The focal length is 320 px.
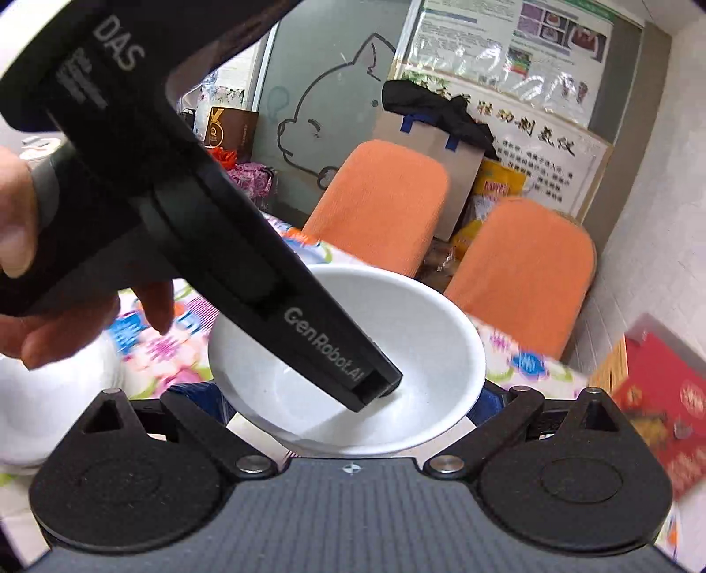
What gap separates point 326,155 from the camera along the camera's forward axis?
1.548m

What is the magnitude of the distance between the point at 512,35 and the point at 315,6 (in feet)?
3.252

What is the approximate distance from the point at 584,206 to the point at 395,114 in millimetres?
822

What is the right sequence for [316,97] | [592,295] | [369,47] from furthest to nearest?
[316,97], [369,47], [592,295]

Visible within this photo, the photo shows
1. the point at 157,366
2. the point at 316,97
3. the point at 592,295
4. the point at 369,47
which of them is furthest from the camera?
the point at 316,97

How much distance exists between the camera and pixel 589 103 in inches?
33.49

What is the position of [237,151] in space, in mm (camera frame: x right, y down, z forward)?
(-626, -733, 1588)

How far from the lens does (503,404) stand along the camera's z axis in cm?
9.1

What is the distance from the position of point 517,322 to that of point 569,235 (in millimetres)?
287

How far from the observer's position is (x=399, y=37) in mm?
1116

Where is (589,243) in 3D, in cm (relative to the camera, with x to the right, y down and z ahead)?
(65.5, -12.4, 73.9)

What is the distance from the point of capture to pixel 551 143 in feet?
3.295

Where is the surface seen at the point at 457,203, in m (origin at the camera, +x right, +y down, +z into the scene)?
(0.365, -0.299, 1.097)

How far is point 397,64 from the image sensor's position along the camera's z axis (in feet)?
3.833

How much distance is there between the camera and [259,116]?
5.361 ft

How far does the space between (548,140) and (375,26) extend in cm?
91.4

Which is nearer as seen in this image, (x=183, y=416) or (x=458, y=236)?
(x=183, y=416)

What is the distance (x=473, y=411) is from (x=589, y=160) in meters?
1.305

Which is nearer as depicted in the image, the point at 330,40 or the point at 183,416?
the point at 183,416

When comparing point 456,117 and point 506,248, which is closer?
point 506,248

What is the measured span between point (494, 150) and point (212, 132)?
1.423 meters

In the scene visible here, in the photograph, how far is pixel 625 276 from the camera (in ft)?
2.497

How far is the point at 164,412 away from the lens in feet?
0.243
